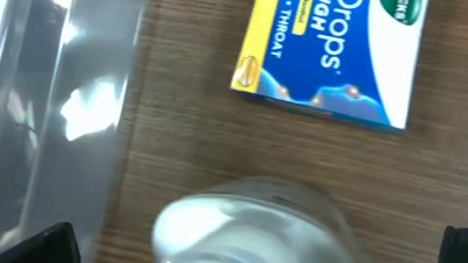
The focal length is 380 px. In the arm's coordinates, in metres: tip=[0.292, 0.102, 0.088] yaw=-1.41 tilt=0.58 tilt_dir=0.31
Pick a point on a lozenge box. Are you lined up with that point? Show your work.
Lozenge box: pixel (327, 58)
Where the gripper would land: (267, 243)
Error right in the image ≈ 0.019 m
Error up in the image ≈ 0.066 m
Image right, in the arm's axes = (cos(yaw), sin(yaw)) = (cos(-1.41), sin(-1.41)) = (0.160, -0.987)
Image up, in the arm's axes = (-sin(yaw), cos(yaw)) = (0.987, 0.160)
Move = error right * image right + error up * image up = 0.019 * (0.160, -0.987) + 0.066 * (0.987, 0.160) = (0.068, -0.008) m
Target = tip + move = (0.292, 0.102) + (0.068, -0.008) = (0.360, 0.094) m
Length of the move = sqrt(0.068^2 + (-0.008)^2) = 0.068 m
Lined up (within 0.02 m)? 0.068 >= 0.02, so no
